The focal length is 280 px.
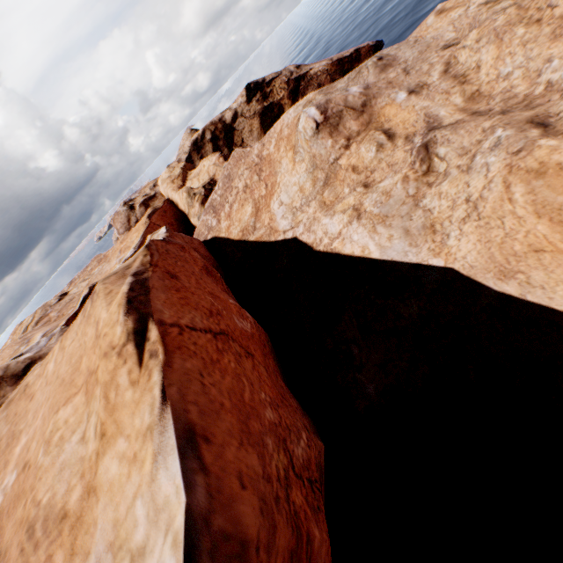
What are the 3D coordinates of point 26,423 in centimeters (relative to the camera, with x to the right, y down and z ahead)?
(-587, 327, 649)

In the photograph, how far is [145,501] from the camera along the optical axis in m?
3.38

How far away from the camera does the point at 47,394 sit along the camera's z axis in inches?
255

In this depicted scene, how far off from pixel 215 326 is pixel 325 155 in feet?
47.8

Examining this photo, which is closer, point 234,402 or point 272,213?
point 234,402

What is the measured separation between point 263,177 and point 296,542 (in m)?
21.6

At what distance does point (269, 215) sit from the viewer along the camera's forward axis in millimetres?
20625

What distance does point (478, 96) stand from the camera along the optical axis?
1297 cm

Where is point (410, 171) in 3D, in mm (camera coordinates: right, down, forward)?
(6120, -5242, 13367)

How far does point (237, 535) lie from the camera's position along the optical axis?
116 inches

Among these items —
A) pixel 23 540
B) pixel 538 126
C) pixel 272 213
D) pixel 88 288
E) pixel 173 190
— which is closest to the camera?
pixel 23 540

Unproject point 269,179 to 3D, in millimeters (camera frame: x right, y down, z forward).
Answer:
(-909, -7777, 21547)

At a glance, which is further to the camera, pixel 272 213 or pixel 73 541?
pixel 272 213

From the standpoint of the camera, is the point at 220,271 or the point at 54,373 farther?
the point at 220,271

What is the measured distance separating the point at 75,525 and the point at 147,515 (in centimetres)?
174

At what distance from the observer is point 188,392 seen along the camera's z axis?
426 centimetres

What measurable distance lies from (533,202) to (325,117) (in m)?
12.1

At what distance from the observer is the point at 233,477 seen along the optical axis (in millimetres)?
3408

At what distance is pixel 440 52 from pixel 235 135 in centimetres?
3662

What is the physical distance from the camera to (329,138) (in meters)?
17.1

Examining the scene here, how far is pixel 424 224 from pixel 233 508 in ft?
39.4

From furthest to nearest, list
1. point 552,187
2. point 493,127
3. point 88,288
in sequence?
point 88,288 → point 493,127 → point 552,187

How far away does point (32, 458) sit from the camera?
5.34 meters
